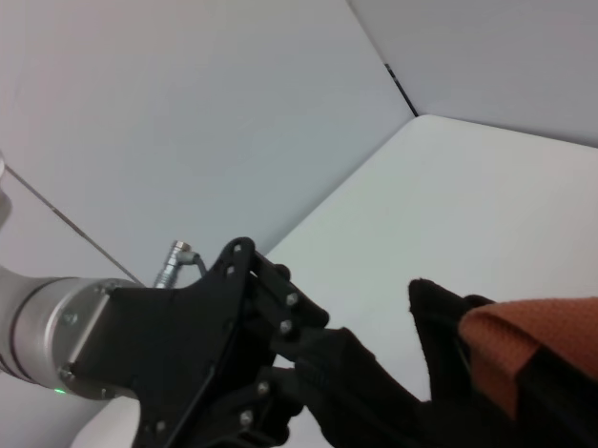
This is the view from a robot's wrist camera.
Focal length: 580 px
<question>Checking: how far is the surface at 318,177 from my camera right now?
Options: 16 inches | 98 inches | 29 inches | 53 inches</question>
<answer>29 inches</answer>
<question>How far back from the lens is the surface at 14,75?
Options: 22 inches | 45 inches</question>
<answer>22 inches</answer>
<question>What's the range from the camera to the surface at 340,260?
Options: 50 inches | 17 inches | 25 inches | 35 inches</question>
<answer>25 inches</answer>
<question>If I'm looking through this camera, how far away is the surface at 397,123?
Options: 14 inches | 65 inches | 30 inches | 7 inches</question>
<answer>30 inches</answer>
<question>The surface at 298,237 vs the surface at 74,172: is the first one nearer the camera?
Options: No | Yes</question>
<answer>No</answer>
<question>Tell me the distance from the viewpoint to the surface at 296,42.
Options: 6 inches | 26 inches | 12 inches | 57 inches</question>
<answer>26 inches</answer>
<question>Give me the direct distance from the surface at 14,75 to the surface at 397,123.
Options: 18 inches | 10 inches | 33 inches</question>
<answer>18 inches</answer>
